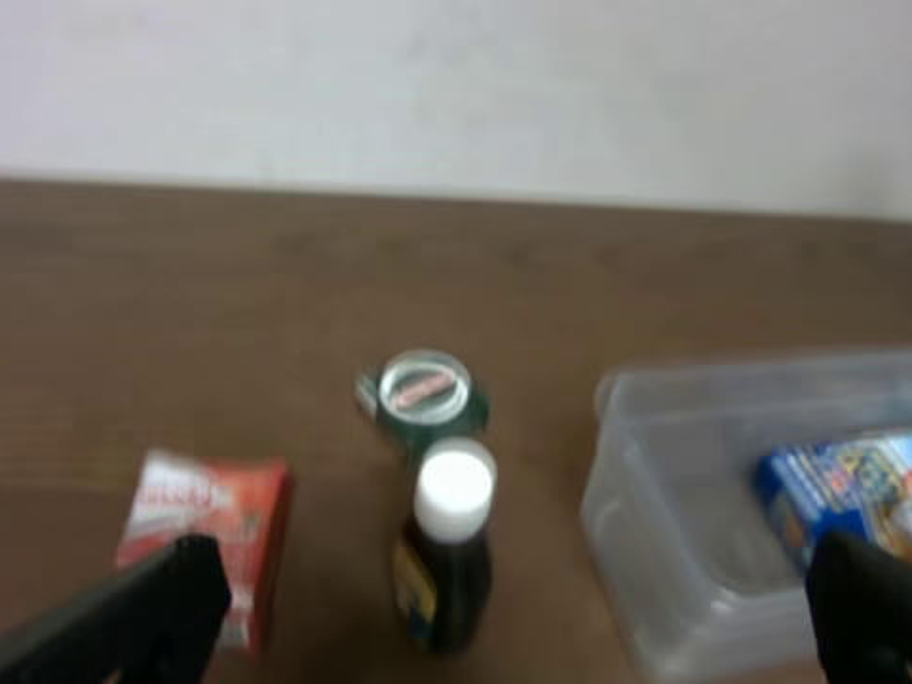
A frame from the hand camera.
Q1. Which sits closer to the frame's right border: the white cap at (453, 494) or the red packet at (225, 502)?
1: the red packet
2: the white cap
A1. 2

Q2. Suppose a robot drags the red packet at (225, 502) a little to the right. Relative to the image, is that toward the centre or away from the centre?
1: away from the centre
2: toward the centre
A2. 2

